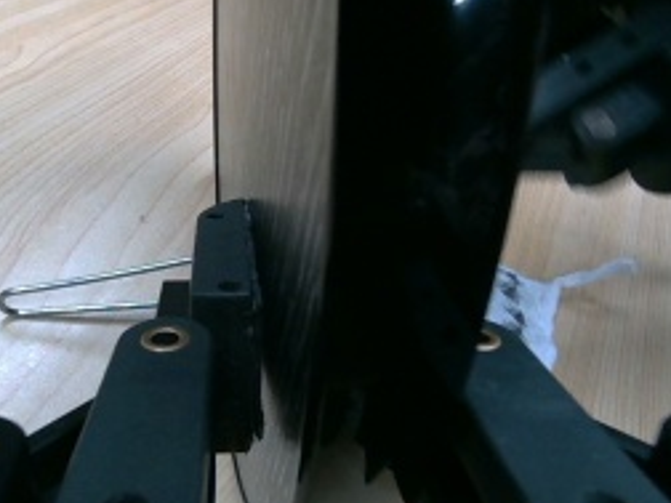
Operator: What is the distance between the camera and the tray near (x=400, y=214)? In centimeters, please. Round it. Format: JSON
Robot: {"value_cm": 6}
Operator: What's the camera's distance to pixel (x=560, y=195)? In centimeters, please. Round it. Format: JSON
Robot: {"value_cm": 33}
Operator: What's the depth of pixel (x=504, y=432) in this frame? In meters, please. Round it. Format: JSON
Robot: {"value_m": 0.06}
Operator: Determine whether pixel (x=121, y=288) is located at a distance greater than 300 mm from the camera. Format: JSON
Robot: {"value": false}
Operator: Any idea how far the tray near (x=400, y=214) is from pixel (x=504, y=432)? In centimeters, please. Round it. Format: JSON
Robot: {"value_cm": 3}
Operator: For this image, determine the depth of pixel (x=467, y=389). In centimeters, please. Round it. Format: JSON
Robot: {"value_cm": 7}
